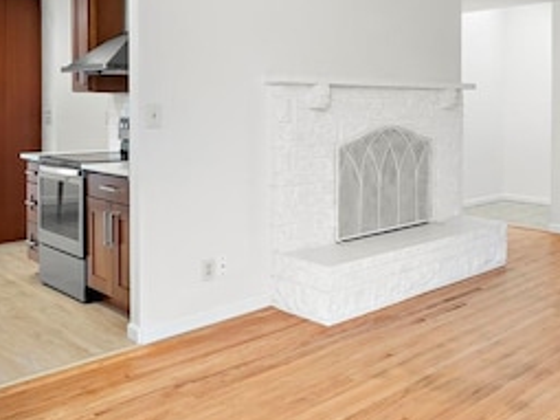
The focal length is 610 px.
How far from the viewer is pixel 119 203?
4.07 m

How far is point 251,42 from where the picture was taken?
3.91 metres

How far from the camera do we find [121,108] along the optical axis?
606 cm

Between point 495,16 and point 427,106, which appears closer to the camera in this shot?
point 427,106

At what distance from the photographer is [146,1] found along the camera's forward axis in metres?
3.51

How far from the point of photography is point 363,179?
4418 millimetres

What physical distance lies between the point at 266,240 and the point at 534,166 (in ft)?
16.1

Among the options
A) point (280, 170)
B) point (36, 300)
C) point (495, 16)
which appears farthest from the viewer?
point (495, 16)

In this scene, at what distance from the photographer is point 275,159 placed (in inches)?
159

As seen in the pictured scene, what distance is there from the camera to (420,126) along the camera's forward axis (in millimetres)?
4734

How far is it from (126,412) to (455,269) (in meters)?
2.35

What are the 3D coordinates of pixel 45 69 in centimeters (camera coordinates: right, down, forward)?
(-222, -144, 664)

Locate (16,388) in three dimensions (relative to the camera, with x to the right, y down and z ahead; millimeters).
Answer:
(-1127, 766, 3357)

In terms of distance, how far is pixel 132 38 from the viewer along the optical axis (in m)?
3.53

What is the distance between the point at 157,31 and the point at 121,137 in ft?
7.26

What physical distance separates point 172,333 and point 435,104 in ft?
8.37

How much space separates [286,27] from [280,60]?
9.0 inches

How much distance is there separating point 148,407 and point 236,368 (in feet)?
1.52

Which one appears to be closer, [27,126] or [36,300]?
[36,300]

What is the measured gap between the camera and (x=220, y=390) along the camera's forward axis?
309 centimetres

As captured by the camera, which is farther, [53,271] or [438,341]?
[53,271]

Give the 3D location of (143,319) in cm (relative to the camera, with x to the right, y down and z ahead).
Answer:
(-67, 56, 374)

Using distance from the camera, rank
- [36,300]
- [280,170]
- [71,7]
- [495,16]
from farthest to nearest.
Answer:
[495,16]
[71,7]
[36,300]
[280,170]
